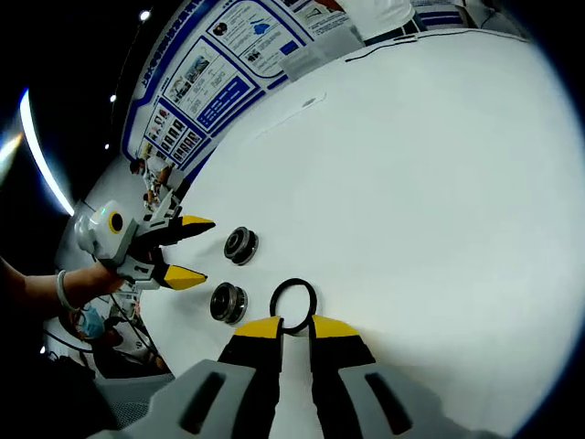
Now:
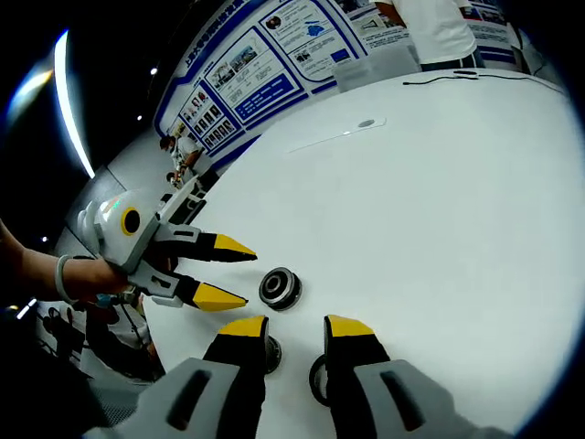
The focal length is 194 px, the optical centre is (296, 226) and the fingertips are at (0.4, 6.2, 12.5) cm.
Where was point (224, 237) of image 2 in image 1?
[189, 216]
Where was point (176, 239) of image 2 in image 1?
[152, 229]
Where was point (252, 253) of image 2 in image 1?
[211, 222]
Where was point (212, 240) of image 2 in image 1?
[180, 221]
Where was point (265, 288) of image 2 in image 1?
[227, 246]
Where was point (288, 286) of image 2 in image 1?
[245, 239]
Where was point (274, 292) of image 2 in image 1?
[234, 246]
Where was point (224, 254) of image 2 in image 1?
[190, 231]
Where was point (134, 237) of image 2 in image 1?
[120, 234]
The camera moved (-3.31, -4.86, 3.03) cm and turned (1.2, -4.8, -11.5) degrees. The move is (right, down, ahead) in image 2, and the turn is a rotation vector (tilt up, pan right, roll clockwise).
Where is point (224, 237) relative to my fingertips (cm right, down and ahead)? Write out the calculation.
Same point in image 1: (189, 216)
Lens distortion: too large to triangulate
Estimated depth ≈ 19.6 cm
Right of the camera ≈ -7.6 cm
Down from the camera ≈ 1.2 cm
From the fingertips = (right, down, depth) - fingertips = (-7.6, 1.2, 19.6) - (0.4, 6.2, 12.5) = (-8.0, -5.0, 7.1) cm
Between the fingers? no
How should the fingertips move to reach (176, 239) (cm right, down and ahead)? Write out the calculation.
Same point in image 1: (152, 229)
Lens distortion: too large to triangulate
Estimated depth ≈ 18.1 cm
Right of the camera ≈ -12.9 cm
Down from the camera ≈ 1.4 cm
From the fingertips = (right, down, depth) - fingertips = (-12.9, 1.4, 18.1) - (0.4, 6.2, 12.5) = (-13.3, -4.8, 5.6) cm
Between the fingers? no
